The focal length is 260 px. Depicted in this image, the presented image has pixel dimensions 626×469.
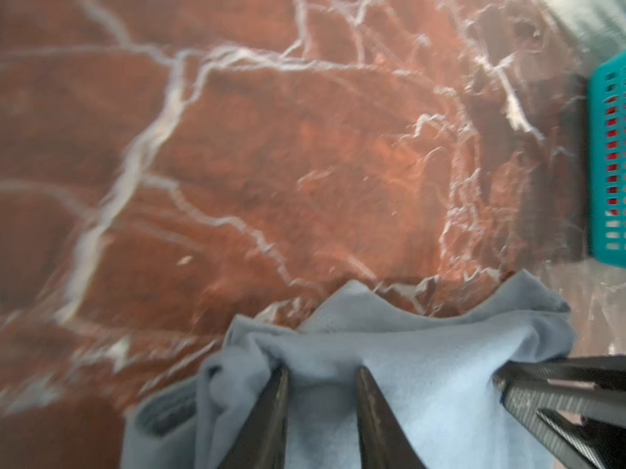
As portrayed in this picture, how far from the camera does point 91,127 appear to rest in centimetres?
7.7

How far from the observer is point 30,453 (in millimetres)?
71

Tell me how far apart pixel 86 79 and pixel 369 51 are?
11.4 centimetres

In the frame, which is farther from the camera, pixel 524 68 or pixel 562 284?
pixel 562 284

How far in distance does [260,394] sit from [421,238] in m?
0.107

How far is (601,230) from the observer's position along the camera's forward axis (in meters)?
0.264

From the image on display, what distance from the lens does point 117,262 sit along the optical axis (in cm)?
8.0

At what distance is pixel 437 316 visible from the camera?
15.1cm

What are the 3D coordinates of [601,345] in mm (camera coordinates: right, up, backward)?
(332, -119, -292)

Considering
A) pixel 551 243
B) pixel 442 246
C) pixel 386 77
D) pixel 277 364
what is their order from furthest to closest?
pixel 551 243
pixel 442 246
pixel 386 77
pixel 277 364

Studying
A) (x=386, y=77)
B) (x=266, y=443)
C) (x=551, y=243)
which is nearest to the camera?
(x=266, y=443)

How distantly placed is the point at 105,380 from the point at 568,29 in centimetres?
42.3

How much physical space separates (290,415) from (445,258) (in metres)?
0.115

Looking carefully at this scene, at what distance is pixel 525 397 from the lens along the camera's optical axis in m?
0.141

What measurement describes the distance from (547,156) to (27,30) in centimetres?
32.1

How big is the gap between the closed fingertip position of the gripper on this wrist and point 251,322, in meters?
0.032

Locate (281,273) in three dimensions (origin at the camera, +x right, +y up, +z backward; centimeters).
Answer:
(-1.2, -1.5, -10.5)

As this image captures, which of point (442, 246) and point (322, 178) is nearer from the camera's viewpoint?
point (322, 178)

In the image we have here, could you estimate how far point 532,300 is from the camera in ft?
0.593

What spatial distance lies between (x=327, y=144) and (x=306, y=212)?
3.0cm

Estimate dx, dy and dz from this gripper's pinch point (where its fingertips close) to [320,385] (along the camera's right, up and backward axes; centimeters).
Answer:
(0.1, -0.3, -0.5)

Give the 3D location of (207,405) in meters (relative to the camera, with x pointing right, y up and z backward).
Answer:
(-0.033, -0.050, -0.083)

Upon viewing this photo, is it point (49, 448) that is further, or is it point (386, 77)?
point (386, 77)

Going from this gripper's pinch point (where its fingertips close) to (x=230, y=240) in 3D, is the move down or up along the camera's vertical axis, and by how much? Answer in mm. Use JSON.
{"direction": "up", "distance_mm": 48}

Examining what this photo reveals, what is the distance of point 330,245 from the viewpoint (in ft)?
0.380

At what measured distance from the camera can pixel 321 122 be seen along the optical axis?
4.49 inches

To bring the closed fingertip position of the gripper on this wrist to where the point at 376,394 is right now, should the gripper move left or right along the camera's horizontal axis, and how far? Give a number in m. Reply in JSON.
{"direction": "right", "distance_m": 0.017}
